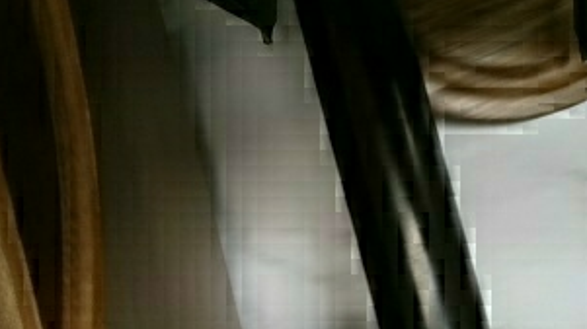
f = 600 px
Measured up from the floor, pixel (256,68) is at 0 cm.
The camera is 20 cm above the floor.
